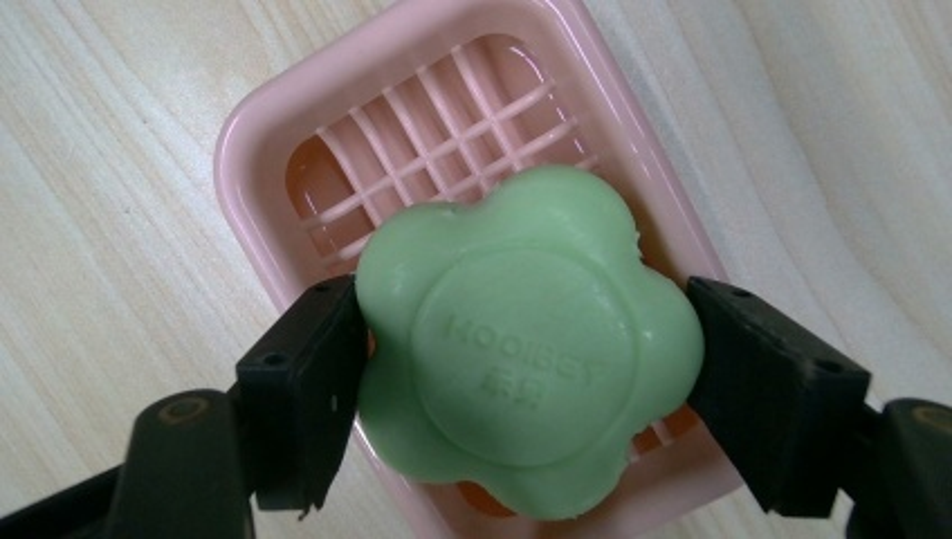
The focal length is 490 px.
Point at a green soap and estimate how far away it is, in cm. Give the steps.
Location: (539, 353)
Opposite edges: (379, 345), (702, 339)
Size in pixels = √((702 − 379)² + (345 − 339)²) = 323 px
Real size ≈ 4.9 cm
Distance from the camera = focal length × real size ÷ size in pixels = 490 × 4.9 ÷ 323 = 7.4 cm
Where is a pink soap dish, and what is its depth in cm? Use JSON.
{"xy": [468, 90], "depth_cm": 11.5}
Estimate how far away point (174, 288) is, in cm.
13.9
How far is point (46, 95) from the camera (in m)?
0.136
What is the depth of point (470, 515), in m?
0.111
